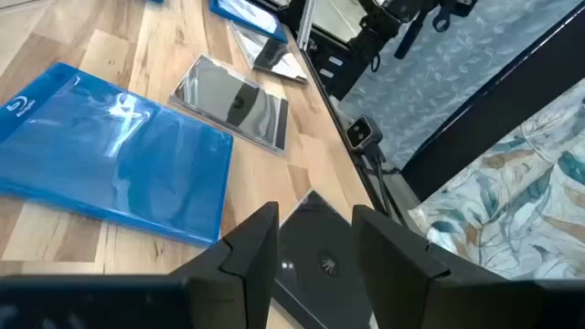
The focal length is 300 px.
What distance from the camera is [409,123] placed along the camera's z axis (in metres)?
2.38

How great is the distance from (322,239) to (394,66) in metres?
2.40

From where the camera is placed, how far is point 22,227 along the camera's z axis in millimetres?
178

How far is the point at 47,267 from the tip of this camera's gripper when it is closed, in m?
0.17

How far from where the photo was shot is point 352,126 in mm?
515

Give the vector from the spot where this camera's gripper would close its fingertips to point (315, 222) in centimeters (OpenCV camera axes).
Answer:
(1.3, 4.1, 21.2)

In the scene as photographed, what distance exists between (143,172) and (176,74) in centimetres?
16.0

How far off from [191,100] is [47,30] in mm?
146

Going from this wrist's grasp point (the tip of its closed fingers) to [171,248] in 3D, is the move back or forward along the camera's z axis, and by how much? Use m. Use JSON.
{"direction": "forward", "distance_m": 0.110}

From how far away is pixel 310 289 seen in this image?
0.862 feet

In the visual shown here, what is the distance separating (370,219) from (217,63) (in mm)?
391

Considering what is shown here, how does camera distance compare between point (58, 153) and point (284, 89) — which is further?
point (284, 89)

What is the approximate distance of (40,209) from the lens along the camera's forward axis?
189 millimetres

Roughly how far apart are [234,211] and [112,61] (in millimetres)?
207

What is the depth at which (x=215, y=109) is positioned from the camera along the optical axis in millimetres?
353

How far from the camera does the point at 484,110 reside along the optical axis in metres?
1.88

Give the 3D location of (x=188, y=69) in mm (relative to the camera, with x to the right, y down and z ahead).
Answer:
(-134, -123, 374)

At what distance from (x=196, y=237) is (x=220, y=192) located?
2.13 inches

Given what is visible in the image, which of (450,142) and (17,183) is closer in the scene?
(17,183)

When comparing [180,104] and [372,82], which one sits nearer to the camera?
[180,104]

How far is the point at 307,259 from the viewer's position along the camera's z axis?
0.28 metres

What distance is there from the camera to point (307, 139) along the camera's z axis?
1.389 feet

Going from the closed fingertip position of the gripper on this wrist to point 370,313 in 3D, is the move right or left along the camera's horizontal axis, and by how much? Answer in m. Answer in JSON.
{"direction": "right", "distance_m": 0.063}

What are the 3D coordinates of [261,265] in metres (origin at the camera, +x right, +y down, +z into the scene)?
(-0.008, 0.024, 0.073)

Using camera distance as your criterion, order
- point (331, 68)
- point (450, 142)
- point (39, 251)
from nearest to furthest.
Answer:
point (39, 251) → point (331, 68) → point (450, 142)

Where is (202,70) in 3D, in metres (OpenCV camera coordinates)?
(-0.121, -0.126, 0.388)

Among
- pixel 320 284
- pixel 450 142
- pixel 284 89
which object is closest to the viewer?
pixel 320 284
